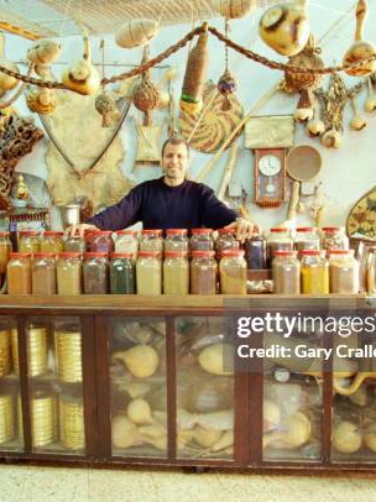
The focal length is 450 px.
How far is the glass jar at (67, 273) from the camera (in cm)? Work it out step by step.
Endpoints: (69, 251), (69, 295)
Physical span ≈ 20.8 cm
Span in pixels = 295 - 251 = 44 px
Distance = focal length * physical span / span in pixels = 450 * 20.8 / 44 = 212.7 cm
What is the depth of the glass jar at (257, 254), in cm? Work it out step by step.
Endpoints: (253, 235), (257, 270)
Physical span ≈ 16.6 cm
Span in pixels = sqrt((257 - 253)^2 + (270 - 235)^2) = 35 px
Distance = focal length * physical span / span in pixels = 450 * 16.6 / 35 = 213.4 cm
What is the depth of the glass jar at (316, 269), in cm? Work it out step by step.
Endpoints: (314, 249), (315, 295)
Physical span ≈ 20.6 cm
Span in pixels = sqrt((315 - 314)^2 + (295 - 249)^2) = 46 px
Distance = focal length * physical span / span in pixels = 450 * 20.6 / 46 = 201.5 cm
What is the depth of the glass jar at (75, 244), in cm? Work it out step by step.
Endpoints: (63, 245), (85, 245)
Physical span ≈ 11.3 cm
Span in pixels = 85 - 63 = 22 px
Distance = focal length * physical span / span in pixels = 450 * 11.3 / 22 = 231.1 cm
